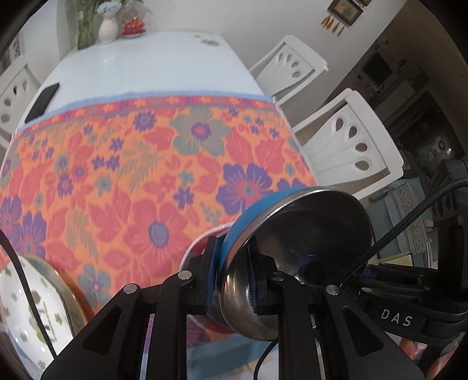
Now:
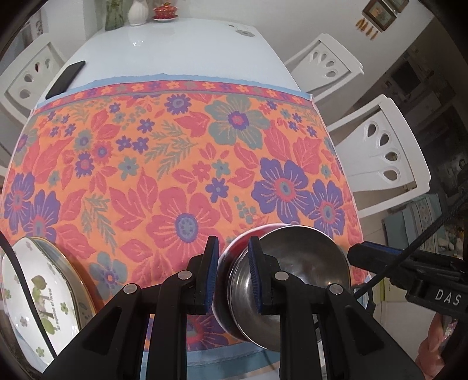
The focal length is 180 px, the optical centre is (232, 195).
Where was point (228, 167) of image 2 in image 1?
[193, 175]
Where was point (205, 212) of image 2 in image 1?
[174, 219]
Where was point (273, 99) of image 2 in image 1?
[236, 106]
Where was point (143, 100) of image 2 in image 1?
[113, 120]
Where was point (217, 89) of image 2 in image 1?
[181, 103]
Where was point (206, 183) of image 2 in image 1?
[173, 192]
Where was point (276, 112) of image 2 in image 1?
[238, 119]
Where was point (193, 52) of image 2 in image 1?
[159, 68]
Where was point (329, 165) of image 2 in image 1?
[293, 163]
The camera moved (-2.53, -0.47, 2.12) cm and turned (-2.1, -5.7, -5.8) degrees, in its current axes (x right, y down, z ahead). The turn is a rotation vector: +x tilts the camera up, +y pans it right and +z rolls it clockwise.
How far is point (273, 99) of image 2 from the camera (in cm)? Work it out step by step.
In image 1: (236, 106)
Lens distortion: too large to triangulate
Estimated depth ≈ 36.2 cm
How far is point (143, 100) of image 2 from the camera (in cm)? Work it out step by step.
In image 1: (113, 120)
Lens distortion: too large to triangulate
Estimated depth ≈ 27.2 cm
